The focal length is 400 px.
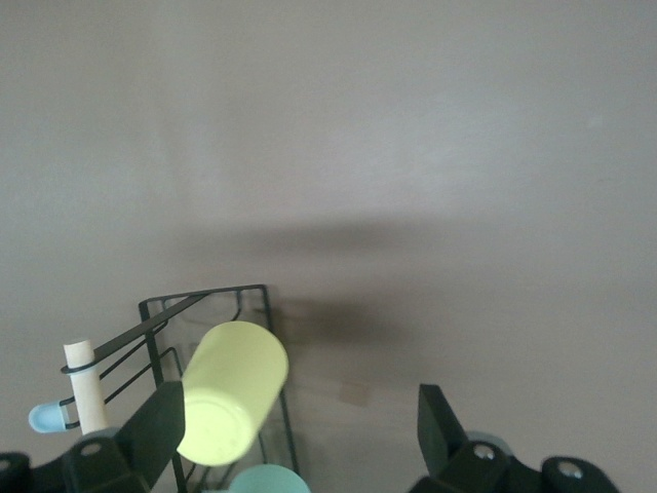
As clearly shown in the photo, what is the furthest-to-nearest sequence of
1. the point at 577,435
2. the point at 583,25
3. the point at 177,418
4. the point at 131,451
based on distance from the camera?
the point at 577,435 > the point at 583,25 > the point at 177,418 > the point at 131,451

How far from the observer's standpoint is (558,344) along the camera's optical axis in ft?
1.197

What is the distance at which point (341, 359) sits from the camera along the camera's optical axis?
390 mm

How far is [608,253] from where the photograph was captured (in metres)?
0.349

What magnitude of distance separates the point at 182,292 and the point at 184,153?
0.137 meters

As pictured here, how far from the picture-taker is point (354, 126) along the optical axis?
0.359m

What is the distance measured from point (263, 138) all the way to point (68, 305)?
0.272 m

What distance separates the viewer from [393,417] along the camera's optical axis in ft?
1.289

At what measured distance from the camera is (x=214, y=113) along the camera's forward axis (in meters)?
0.370

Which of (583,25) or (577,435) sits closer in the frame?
(583,25)

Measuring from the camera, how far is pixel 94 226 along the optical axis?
1.308ft

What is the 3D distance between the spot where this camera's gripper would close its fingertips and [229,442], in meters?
0.116

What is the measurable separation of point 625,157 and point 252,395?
1.178ft

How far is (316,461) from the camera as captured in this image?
40.9 centimetres

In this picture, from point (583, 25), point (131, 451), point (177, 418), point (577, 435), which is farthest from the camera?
point (577, 435)

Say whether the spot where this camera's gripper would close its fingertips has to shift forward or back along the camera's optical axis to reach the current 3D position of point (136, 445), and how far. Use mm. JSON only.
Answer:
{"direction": "back", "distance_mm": 50}

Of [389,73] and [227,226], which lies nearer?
[389,73]

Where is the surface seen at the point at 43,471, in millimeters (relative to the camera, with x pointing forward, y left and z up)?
(104, 76, -59)

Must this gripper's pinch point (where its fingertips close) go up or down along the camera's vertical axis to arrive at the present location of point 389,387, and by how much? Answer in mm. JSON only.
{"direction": "down", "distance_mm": 77}

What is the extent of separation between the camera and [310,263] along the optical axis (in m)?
0.380

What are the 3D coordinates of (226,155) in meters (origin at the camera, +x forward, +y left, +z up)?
(0.375, 0.099, 0.087)

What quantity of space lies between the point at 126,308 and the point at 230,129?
0.695 feet

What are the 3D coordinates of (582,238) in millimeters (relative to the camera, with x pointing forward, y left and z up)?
(350, -223, 8)

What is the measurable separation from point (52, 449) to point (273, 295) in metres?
0.316

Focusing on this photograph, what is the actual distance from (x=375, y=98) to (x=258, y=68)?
0.110m

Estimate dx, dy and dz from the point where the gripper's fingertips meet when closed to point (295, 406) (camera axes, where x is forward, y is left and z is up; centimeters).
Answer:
(23.9, 2.6, -10.1)

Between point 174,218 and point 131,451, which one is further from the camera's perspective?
point 174,218
